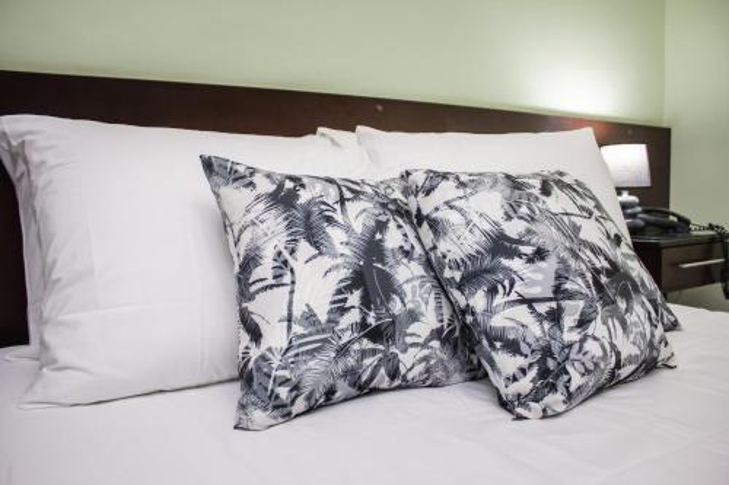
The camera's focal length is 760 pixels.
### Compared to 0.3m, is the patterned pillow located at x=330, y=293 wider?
Yes.

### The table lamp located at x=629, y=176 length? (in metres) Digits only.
0.30

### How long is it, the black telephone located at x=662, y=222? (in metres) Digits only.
0.17

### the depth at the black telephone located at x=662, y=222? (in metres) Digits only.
2.41

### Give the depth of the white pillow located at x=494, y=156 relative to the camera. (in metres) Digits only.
1.82

